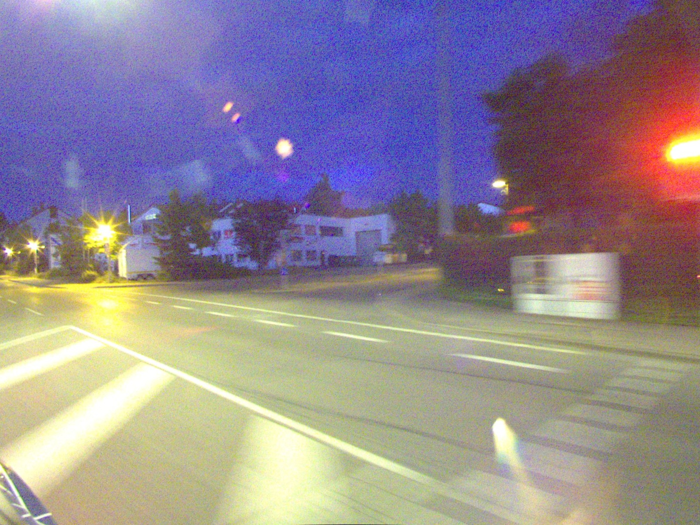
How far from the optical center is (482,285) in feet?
43.7

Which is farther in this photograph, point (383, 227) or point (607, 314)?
point (383, 227)

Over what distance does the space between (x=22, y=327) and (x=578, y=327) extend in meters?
13.6

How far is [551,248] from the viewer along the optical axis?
36.0 ft

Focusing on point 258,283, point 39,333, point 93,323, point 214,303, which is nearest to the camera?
point 39,333

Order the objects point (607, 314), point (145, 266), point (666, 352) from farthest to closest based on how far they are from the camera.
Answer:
point (145, 266) → point (607, 314) → point (666, 352)

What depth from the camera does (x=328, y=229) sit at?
58.1m

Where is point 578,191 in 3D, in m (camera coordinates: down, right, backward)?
(-3.92, 13.04, -24.78)

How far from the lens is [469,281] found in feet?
45.5

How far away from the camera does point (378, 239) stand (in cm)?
5901

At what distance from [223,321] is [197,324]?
84 centimetres

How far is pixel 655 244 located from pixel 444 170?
779cm

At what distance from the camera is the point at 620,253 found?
9.60 metres

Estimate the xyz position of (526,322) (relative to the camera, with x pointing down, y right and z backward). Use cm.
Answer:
(132, 401, -989)

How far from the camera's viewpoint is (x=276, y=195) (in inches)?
1418

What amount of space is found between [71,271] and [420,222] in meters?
38.9

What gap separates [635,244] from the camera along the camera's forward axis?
9.42 metres

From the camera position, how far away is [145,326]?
11251 millimetres

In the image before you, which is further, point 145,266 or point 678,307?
point 145,266

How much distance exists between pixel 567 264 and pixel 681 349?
12.4ft

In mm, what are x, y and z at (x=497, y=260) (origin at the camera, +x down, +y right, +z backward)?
(-70, 4344, -12814)

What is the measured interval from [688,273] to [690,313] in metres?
0.81

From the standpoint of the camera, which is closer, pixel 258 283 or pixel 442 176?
pixel 442 176
